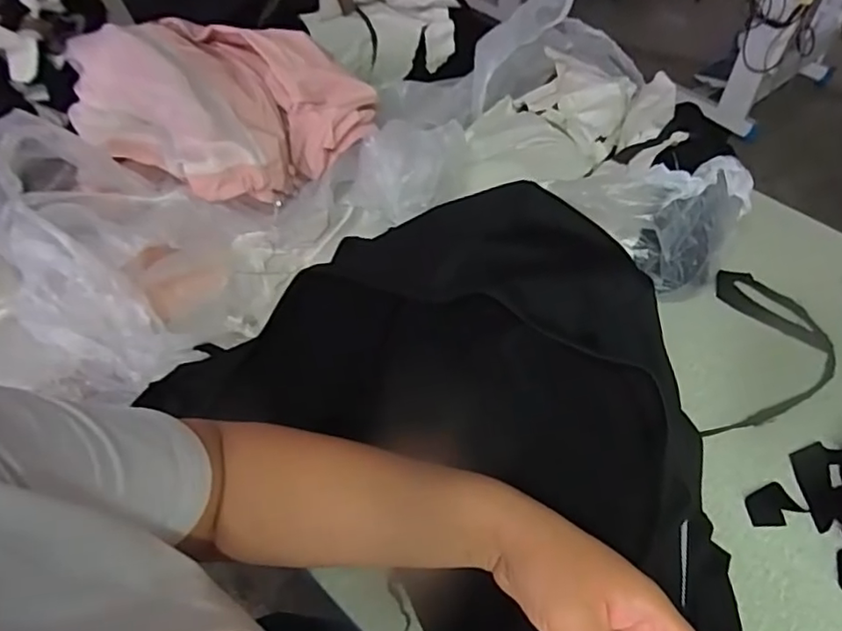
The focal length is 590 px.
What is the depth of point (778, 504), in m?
0.56
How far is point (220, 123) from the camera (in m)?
0.66
